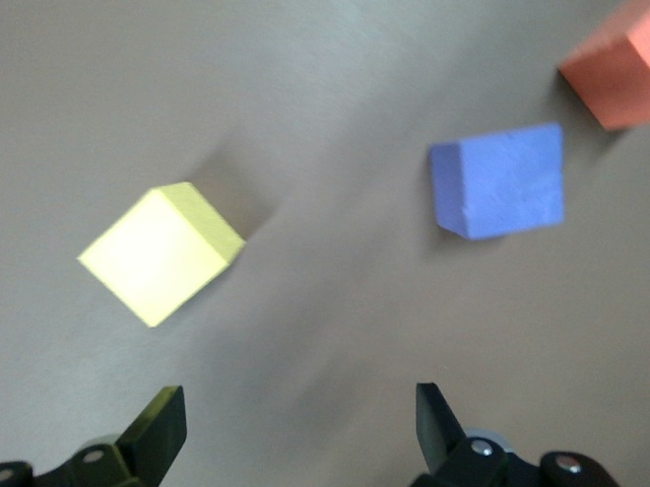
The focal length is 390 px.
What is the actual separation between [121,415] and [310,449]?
6.20 inches

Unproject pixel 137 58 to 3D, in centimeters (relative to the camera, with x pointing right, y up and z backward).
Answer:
(-12.7, 12.5, -26.0)

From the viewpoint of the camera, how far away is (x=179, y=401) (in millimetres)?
144

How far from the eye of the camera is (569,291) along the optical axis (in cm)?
30.8

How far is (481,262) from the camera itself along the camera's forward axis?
0.986ft

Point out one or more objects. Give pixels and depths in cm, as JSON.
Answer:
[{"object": "purple foam cube", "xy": [500, 182], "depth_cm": 23.1}]

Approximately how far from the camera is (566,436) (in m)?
0.338

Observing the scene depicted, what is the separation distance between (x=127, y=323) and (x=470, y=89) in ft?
1.005

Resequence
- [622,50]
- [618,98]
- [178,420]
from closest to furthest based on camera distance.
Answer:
[178,420], [622,50], [618,98]

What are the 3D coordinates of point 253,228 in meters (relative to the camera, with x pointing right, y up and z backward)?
(-0.054, 0.012, -0.288)

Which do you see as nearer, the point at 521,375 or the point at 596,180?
the point at 596,180

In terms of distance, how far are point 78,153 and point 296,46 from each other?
0.168 m

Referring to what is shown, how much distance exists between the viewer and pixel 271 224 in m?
0.288

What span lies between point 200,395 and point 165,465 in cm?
19.8

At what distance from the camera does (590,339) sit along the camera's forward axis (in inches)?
12.53

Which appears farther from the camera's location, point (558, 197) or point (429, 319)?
point (429, 319)

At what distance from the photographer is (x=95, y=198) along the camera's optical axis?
0.280 meters

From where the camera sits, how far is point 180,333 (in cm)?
30.4
